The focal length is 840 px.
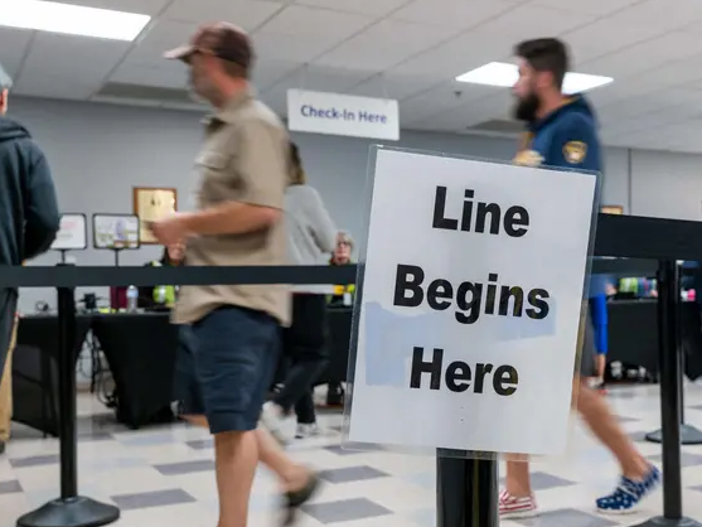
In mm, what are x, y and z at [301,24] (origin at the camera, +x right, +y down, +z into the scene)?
(-315, -1551, 5533)

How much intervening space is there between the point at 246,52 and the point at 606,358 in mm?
4282

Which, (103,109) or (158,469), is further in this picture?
(103,109)

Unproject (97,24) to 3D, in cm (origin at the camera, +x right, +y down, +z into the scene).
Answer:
(-162, -154, 559)

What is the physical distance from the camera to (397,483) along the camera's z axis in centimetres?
283

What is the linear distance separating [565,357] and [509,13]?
482 centimetres

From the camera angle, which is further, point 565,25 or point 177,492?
point 565,25

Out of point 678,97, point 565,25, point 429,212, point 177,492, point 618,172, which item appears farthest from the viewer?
point 618,172

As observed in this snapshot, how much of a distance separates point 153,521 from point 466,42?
431cm

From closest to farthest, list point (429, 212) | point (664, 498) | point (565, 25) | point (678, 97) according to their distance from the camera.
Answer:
1. point (429, 212)
2. point (664, 498)
3. point (565, 25)
4. point (678, 97)

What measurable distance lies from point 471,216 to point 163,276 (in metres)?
1.57

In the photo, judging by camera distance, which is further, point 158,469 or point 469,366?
point 158,469

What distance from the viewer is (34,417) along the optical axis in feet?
14.0

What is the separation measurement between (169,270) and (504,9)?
3659 millimetres

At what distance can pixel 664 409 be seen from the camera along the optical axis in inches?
78.7

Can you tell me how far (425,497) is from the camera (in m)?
2.62

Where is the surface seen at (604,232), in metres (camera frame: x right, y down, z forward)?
(0.25, -0.03, 0.83)

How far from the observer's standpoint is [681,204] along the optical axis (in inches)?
429

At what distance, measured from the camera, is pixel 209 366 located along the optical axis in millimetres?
1795

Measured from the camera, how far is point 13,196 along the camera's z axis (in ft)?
7.87

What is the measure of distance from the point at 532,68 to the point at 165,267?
1.12m

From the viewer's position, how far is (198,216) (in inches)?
69.1

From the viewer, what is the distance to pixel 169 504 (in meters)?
2.68
